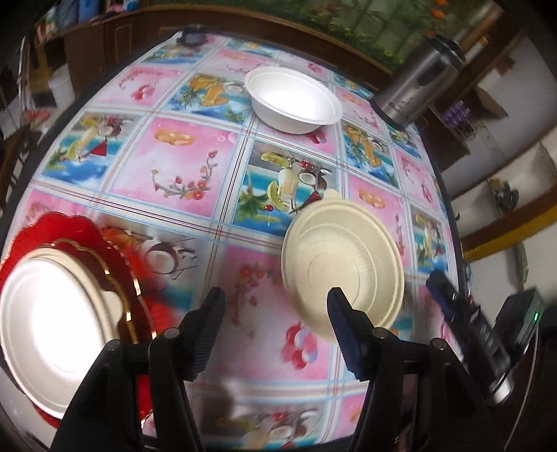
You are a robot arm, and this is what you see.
| depth to point (416, 113) | 39 cm. |
| 3D dist the table near (181, 163) to the steel thermos near (420, 92) | 52 cm. |
| which farther the steel thermos near (420, 92) or point (352, 234) | The steel thermos near (420, 92). |
| d_depth(point (261, 106), point (392, 353)) | 18 cm. |
